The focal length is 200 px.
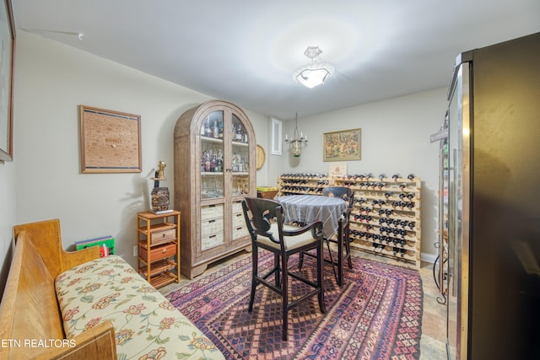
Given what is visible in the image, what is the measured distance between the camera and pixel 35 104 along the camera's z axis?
1.78 metres

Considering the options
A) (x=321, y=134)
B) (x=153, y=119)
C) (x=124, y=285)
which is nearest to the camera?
(x=124, y=285)

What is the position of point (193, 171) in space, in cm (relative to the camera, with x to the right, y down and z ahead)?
(-95, -10, 247)

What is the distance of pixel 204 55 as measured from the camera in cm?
206

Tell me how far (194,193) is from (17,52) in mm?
1911

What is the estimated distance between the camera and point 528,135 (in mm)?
754

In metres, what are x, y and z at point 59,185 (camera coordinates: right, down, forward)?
(-2.01, 0.05, 1.90)

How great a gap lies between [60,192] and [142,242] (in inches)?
35.7

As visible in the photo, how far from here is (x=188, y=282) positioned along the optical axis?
92.9 inches

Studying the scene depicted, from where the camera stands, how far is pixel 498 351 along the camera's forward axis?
2.64 ft

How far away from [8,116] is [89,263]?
1.21 metres

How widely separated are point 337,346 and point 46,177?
2888 mm

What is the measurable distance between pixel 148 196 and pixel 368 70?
3082mm

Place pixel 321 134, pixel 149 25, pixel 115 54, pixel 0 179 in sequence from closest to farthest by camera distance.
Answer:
1. pixel 0 179
2. pixel 149 25
3. pixel 115 54
4. pixel 321 134

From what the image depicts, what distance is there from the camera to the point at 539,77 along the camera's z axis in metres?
0.75

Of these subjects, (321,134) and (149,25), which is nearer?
(149,25)

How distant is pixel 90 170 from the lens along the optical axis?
6.71ft

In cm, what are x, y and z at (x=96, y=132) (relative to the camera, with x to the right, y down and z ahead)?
(-181, -49, 208)

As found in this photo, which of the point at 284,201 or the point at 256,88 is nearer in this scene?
the point at 284,201

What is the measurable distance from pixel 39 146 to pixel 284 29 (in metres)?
2.42

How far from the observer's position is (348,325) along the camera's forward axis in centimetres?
169

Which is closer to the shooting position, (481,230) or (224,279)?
(481,230)

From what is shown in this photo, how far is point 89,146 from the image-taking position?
2041 millimetres
